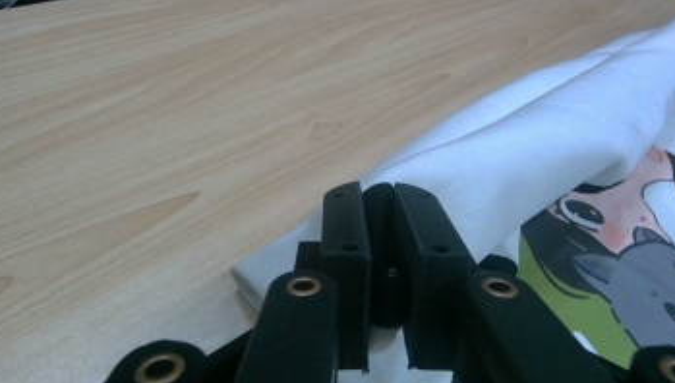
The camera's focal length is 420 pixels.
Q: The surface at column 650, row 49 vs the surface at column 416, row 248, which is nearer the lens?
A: The nearer one is the surface at column 416, row 248.
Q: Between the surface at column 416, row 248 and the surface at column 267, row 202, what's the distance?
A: 11.9cm or so.
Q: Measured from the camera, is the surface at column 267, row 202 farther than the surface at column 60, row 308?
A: Yep.
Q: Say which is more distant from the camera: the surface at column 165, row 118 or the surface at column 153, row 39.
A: The surface at column 153, row 39.
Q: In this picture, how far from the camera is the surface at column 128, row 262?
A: Its depth is about 15.8cm.
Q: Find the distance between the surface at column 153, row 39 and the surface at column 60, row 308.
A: Just about 17.5cm.
